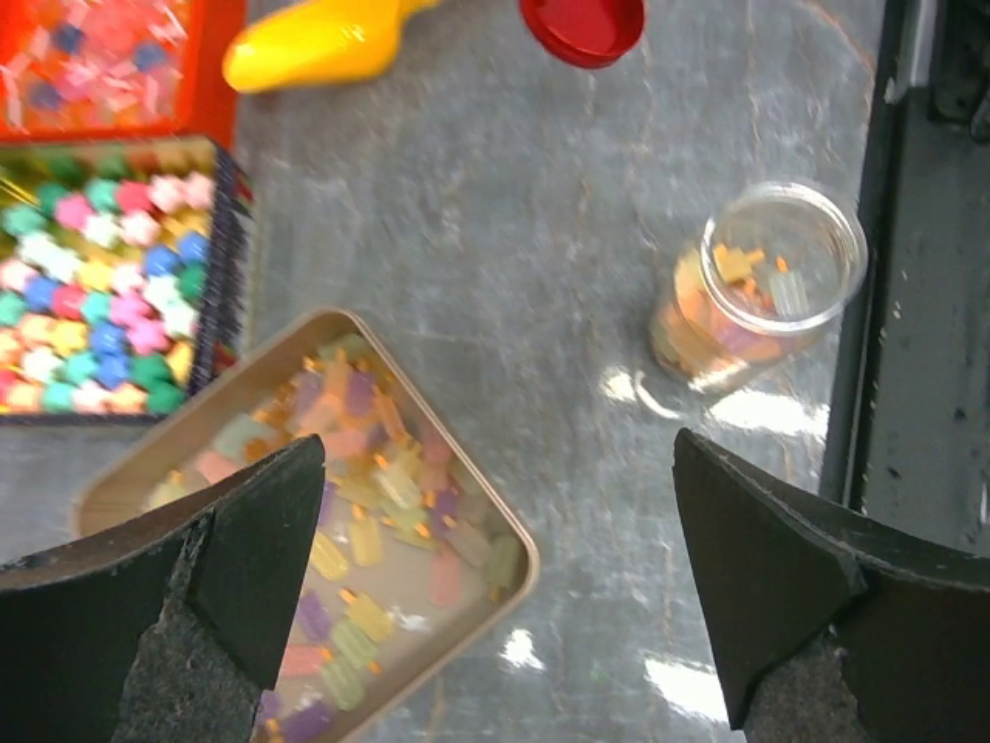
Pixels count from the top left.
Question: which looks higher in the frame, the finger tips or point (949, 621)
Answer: the finger tips

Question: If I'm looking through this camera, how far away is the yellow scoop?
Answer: about 37.0 cm

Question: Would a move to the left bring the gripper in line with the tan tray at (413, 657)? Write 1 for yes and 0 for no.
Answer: 1

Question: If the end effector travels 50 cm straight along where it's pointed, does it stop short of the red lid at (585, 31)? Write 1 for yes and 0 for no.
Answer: 0

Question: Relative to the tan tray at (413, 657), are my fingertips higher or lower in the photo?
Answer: higher

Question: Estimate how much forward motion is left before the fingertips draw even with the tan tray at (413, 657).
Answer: about 1.2 cm

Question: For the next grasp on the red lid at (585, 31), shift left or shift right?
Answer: right

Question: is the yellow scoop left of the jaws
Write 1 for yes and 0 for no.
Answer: 1

